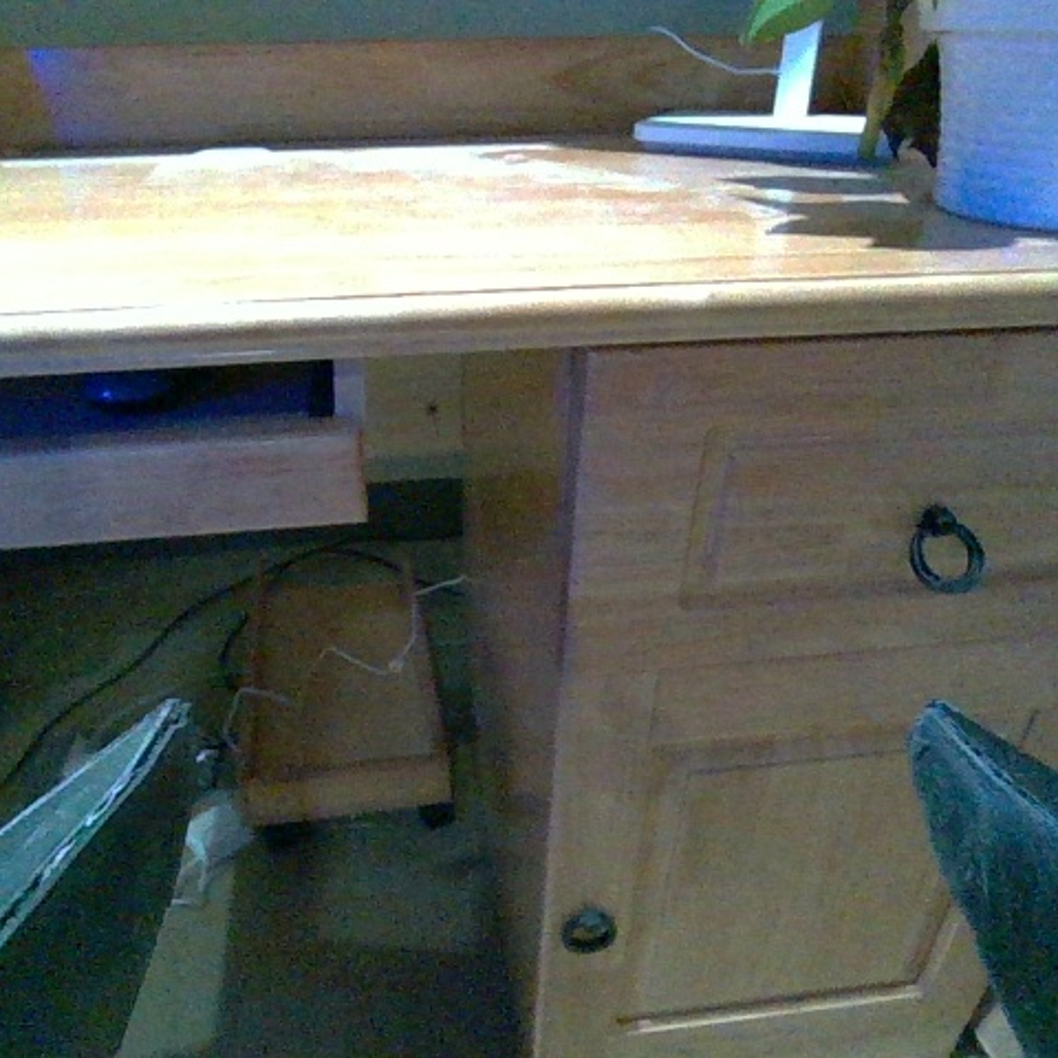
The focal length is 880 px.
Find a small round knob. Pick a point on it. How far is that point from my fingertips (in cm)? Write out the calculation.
Where the fingertips would meet: at (543, 736), depth: about 10.0 cm
Small round knob: at (587, 931), depth: about 64.4 cm
Ahead = object depth - fingertip depth = 64.4 - 10.0 = 54.4 cm
Right of the fingertips: about 7.5 cm
Down from the fingertips: about 26.6 cm
Total distance = sqrt(ahead^2 + right^2 + down^2) = sqrt(54.4^2 + 7.5^2 + 26.6^2) = 61.0 cm
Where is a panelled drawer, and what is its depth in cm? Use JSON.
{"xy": [829, 505], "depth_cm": 45.4}
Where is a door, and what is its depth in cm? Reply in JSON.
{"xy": [761, 880], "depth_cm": 63.6}
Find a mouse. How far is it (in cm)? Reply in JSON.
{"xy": [133, 395], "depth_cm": 39.2}
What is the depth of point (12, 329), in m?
0.354
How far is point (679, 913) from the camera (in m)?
0.646
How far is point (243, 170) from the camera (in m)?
0.680
